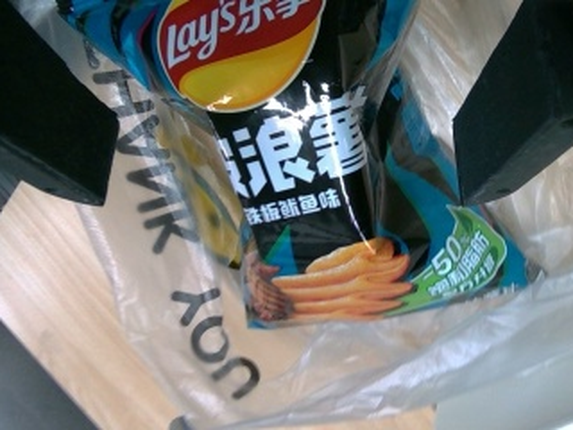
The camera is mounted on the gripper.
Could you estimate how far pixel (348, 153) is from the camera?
Roughly 118 mm.
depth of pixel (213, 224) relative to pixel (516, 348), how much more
I'd say 91 mm.
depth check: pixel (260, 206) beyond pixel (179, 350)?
no
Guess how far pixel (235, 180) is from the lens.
Around 131 mm.
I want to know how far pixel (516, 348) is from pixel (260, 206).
It comes to 120 mm.
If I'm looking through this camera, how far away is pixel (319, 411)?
Its depth is about 180 mm.
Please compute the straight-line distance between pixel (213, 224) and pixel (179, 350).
Estimated: 74 mm.
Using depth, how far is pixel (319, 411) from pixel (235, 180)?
About 118 mm.
